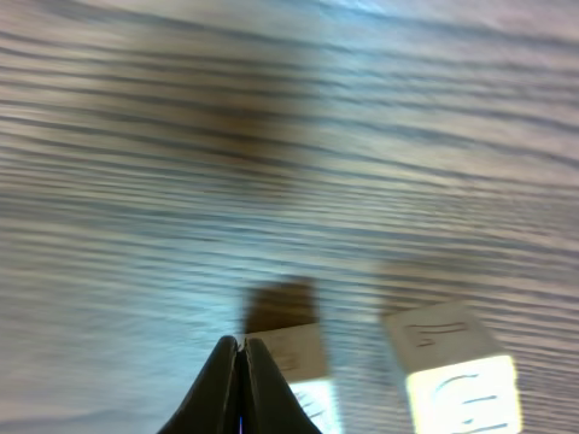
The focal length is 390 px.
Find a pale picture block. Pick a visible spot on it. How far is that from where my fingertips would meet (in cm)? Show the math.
Where the fingertips would meet: at (237, 359), depth ≈ 9.5 cm
Pale picture block: at (452, 361), depth ≈ 11.3 cm
Forward = object depth − fingertip depth = 11.3 − 9.5 = 1.8 cm
Right of the fingertips ≈ 6.2 cm
Down from the fingertips ≈ 0.7 cm
Straight-line distance = √(forward² + right² + down²) = √(1.8² + 6.2² + 0.7²) = 6.5 cm
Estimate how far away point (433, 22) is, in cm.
11.2
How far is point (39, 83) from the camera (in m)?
0.12
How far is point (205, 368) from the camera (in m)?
0.07
